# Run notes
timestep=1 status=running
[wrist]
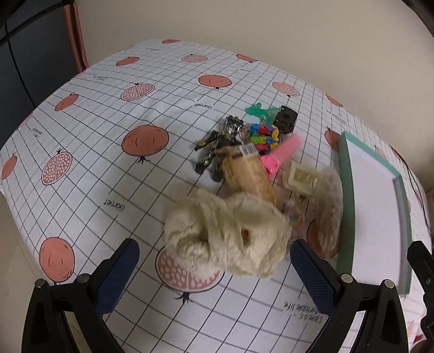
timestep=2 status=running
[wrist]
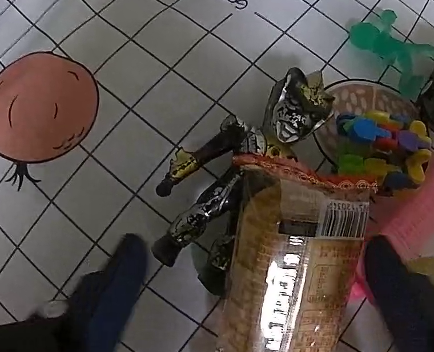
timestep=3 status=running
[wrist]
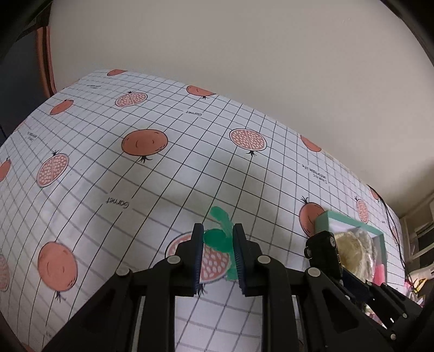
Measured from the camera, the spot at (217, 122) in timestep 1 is 290 millimeters away.
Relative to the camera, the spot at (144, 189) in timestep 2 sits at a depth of 158 millimeters.
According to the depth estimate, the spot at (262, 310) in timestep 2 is 113 millimeters from the camera.
